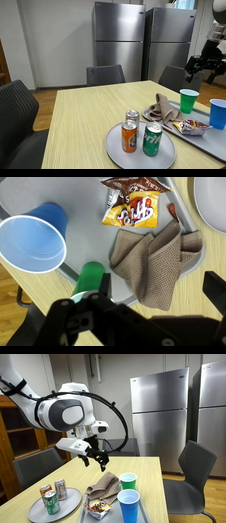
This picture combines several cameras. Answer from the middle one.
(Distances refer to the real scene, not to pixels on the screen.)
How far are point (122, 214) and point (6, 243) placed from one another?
19.5cm

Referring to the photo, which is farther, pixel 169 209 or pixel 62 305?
pixel 169 209

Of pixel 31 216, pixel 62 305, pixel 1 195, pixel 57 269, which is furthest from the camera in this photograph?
pixel 57 269

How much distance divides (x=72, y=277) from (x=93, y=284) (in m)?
0.11

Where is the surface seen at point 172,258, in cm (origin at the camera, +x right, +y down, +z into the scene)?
(11.6, -0.5, 33.1)

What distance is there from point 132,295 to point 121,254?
5.69 inches

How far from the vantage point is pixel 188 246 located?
15.22 inches

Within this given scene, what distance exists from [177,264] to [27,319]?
0.79 metres

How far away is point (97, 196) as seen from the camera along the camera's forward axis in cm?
32.8

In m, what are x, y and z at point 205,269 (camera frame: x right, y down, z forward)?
(0.248, 0.021, 0.443)

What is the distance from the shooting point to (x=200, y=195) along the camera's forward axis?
33.1 centimetres

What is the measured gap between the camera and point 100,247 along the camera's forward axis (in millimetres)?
387

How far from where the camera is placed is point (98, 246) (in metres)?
0.39

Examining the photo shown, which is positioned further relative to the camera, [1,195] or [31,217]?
[1,195]

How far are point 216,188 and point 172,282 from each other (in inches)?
8.27

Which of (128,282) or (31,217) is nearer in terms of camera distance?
(31,217)

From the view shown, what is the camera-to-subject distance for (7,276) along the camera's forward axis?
51.75 inches

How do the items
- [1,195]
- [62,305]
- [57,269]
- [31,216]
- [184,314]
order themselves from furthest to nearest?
[184,314]
[57,269]
[1,195]
[31,216]
[62,305]

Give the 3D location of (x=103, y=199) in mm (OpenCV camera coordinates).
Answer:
(-18, -120, 332)

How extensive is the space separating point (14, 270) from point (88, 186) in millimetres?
258

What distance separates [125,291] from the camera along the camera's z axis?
1.526 ft

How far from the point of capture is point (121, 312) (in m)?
0.09

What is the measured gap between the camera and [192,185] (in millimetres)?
326
